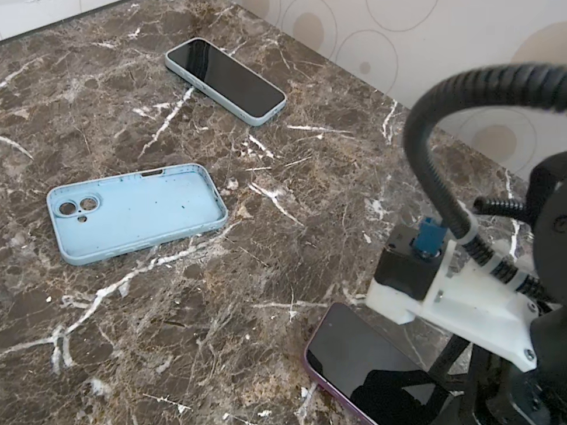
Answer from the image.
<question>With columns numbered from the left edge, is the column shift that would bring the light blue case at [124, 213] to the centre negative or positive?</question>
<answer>positive</answer>
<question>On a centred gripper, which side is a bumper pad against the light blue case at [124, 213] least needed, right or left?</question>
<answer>right</answer>
